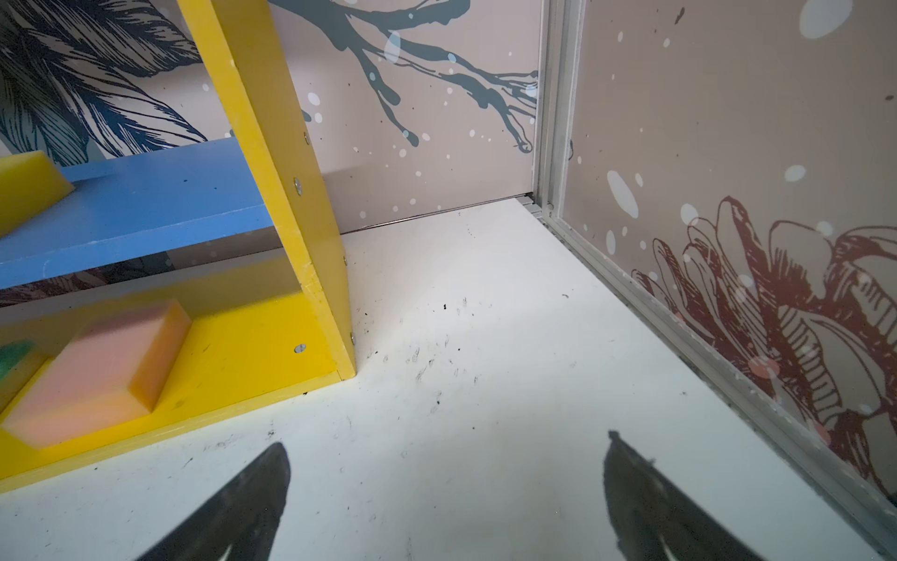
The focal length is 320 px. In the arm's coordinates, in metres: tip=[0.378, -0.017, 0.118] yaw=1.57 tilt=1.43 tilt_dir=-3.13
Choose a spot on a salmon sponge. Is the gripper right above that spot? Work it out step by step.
Salmon sponge: at (107, 368)
Spot straight below the gripper: below the picture
Error right in the picture ≈ -0.253 m
Error up in the picture ≈ 0.107 m
Picture right, in the arm's axes = (cos(yaw), sin(yaw)) = (cos(1.57), sin(1.57)) = (0.001, 1.000)
Picture up, in the arm's axes = (-sin(yaw), cos(yaw)) = (-1.000, 0.001)
Move = error right × picture right + error up × picture up = -0.253 × (0.001, 1.000) + 0.107 × (-1.000, 0.001) = (-0.107, -0.253) m
New position = tip + move = (0.378, -0.017) + (-0.107, -0.253) = (0.271, -0.270) m
Distance to move = √((-0.107)² + (-0.253)²) = 0.275 m
Lined up (within 0.02 m)? 0.275 ≥ 0.02, so no
